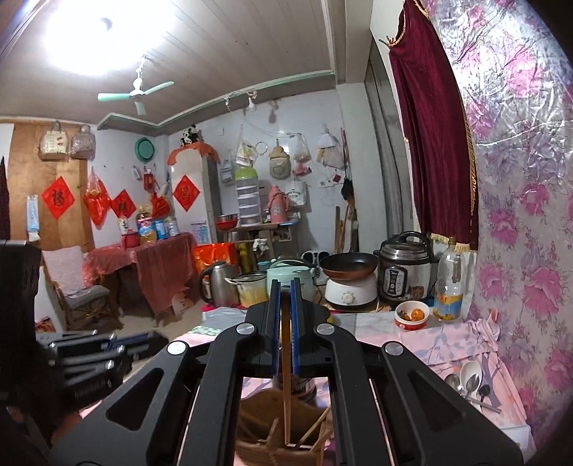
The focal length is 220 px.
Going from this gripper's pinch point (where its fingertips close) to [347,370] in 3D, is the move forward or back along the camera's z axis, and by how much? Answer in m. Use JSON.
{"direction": "back", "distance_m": 0.069}

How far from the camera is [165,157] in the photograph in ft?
9.207

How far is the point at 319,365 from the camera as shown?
0.069 meters

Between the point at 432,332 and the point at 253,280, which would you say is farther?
the point at 253,280

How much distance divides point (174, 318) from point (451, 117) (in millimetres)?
2393

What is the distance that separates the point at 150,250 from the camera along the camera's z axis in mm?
1560

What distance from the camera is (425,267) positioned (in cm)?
74.2

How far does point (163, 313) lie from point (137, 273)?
71.1cm

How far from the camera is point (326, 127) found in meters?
2.250

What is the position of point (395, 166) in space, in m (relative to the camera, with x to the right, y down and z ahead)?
(1.098, -0.642, 1.971)

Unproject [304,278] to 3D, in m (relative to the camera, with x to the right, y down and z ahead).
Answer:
(0.072, 0.202, 0.898)

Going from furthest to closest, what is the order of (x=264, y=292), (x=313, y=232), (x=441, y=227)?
(x=313, y=232) > (x=264, y=292) > (x=441, y=227)

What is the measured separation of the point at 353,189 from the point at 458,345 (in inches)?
78.46

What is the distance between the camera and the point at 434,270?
0.741 m

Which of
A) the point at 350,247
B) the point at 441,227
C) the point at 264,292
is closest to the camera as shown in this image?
the point at 441,227

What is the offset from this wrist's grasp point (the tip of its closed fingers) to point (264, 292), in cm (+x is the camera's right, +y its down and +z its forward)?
(-10.2, 24.5, 83.5)

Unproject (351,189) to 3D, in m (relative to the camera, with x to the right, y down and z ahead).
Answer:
(0.690, -0.423, 2.244)

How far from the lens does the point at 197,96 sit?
1962 millimetres

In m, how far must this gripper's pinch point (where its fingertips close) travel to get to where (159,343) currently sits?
0.125

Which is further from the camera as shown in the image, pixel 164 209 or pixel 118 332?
pixel 164 209

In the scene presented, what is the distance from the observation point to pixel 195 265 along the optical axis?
6.999ft

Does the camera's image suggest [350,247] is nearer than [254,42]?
No

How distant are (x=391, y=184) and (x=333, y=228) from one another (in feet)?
2.669

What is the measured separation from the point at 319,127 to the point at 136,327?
2.824 metres

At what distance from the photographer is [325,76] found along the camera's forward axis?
184.6cm

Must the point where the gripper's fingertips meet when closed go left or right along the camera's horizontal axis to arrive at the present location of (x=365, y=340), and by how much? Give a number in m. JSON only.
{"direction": "right", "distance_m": 0.233}

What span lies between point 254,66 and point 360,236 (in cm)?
197.8
